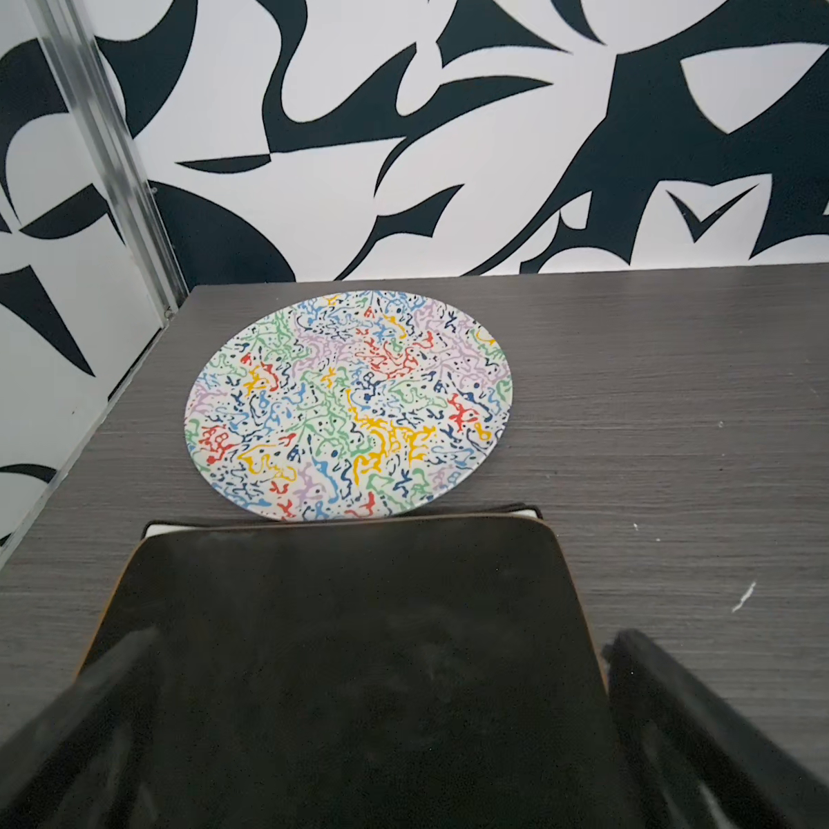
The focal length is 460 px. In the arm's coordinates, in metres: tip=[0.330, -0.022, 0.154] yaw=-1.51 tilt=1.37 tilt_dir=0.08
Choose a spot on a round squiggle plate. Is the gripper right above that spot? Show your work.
Round squiggle plate: at (347, 410)
Spot straight below the gripper: (400, 802)
Offset right in the picture ≈ -0.031 m
Offset up in the picture ≈ 0.232 m
Picture right, in the arm's axes = (cos(yaw), sin(yaw)) = (cos(-1.51), sin(-1.51)) = (0.061, -0.998)
Picture up, in the arm's axes = (-sin(yaw), cos(yaw)) = (0.998, 0.061)
Move = offset right × picture right + offset up × picture up = -0.031 × (0.061, -0.998) + 0.232 × (0.998, 0.061) = (0.230, 0.045) m
Target = tip + move = (0.330, -0.022) + (0.230, 0.045) = (0.560, 0.023) m
Distance to move = √(0.230² + 0.045²) = 0.234 m
Lined up (within 0.02 m)? 0.234 ≥ 0.02, so no
